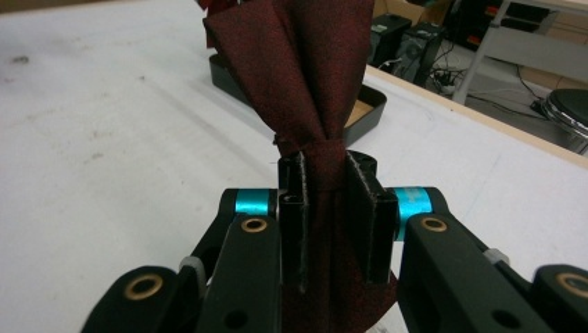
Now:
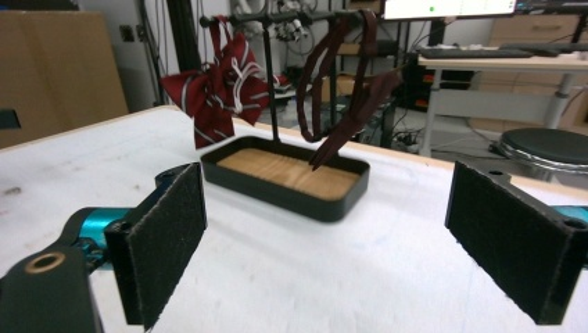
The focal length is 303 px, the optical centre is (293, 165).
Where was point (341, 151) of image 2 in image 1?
[363, 78]
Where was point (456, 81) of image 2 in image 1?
[524, 19]
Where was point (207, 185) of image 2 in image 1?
[213, 89]
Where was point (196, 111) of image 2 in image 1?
[210, 3]
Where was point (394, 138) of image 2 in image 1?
[431, 74]
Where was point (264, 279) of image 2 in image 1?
hidden
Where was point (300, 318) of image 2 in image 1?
hidden
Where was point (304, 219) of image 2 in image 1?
hidden
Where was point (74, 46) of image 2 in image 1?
out of view
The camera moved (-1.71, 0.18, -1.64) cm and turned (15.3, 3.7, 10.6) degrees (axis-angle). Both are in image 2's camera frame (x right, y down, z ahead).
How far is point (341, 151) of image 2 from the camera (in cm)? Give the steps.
Same point in image 1: (363, 78)
Lens distortion: small
Without the rotation = (363, 78) rotated by (-15.3, -3.7, -10.6) degrees = (331, 152)
Shift in x = 331 - 341 = -10 px
Pixels from centre = 331 - 293 = 38 px
Depth = (focal length * move right - pixels from centre * move ahead) / shift = (303 * (-1.71) - 38 * (-1.64)) / (-10) = (-518.13 - (-62.32)) / (-10) = -455.81 / (-10) = 45.6 cm
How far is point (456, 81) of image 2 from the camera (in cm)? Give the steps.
Same point in image 1: (524, 19)
Lens distortion: small
Without the rotation = (524, 19) rotated by (-15.3, -3.7, -10.6) degrees = (455, 81)
Shift in x = 455 - 456 = -1 px, too small to triangulate
Estimated depth ~ 225.5 cm
